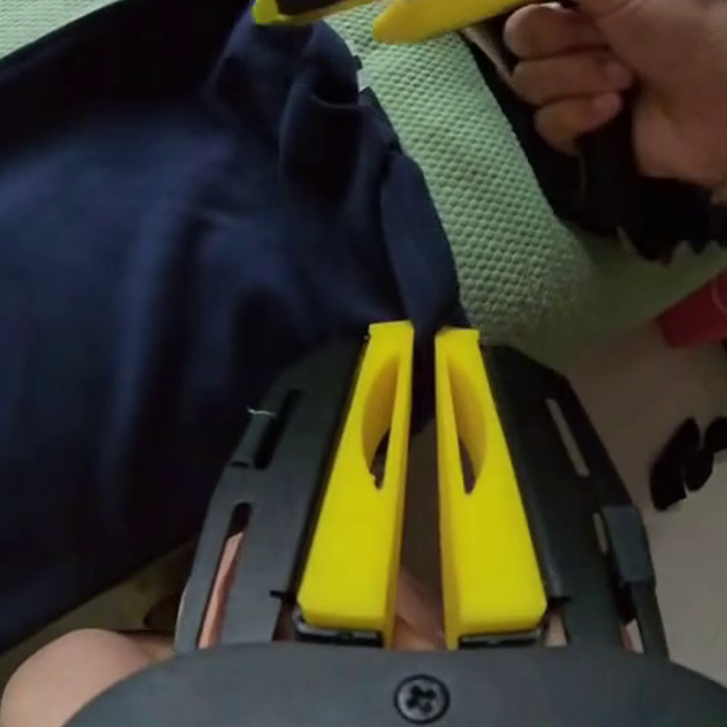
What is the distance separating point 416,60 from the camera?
0.23 metres

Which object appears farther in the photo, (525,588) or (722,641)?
(722,641)

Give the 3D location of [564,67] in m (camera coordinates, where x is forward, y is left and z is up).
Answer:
(0.135, -0.071, 0.110)

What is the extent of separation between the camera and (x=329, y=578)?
69 mm

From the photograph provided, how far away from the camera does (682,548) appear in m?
0.80

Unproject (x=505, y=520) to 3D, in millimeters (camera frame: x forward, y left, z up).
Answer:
(74, -24, -28)

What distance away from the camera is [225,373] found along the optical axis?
17.4cm

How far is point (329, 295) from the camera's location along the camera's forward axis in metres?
0.19

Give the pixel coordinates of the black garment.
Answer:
(619, 196)

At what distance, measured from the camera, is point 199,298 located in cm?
17.4

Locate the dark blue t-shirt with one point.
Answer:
[21, 327]

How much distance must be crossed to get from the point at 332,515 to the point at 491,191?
0.19 meters

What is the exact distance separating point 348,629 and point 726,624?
1.31m

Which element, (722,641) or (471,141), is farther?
(722,641)

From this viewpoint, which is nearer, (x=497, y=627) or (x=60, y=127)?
(x=497, y=627)

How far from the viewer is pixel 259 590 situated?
67 mm

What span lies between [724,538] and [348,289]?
3.836ft

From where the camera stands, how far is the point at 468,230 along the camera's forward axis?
210 millimetres

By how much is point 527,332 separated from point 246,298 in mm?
151
